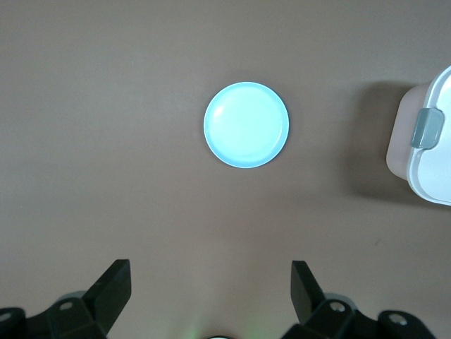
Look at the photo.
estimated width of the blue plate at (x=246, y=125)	0.18m
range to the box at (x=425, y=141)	0.44m
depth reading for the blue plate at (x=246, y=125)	0.61m
